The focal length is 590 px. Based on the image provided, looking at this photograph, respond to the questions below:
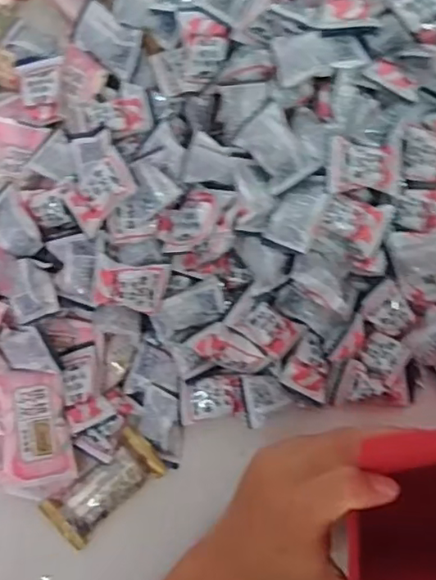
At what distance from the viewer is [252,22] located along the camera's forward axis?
0.322 meters

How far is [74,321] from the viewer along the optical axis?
350 millimetres

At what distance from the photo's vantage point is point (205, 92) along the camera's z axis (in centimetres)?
33.2

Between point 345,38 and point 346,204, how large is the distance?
0.279 ft

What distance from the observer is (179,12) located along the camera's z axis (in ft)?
1.085

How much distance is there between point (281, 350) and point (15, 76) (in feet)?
0.772

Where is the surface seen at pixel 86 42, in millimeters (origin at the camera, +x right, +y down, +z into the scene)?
(-81, -153, 358)

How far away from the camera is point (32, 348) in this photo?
1.073ft

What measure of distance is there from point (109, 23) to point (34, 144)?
8.5 cm

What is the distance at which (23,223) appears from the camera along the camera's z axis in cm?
33.9

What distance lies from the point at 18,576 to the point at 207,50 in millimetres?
327

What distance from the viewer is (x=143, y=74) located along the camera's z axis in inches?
13.99

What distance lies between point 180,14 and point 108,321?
17.9 centimetres

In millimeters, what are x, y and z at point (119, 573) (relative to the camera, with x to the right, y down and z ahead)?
(-59, 168, 354)

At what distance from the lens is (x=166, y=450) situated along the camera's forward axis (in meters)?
0.352

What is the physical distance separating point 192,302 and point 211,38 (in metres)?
0.150

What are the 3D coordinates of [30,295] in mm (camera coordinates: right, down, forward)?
(-105, 3, 326)

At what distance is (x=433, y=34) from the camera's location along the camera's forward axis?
1.021 feet
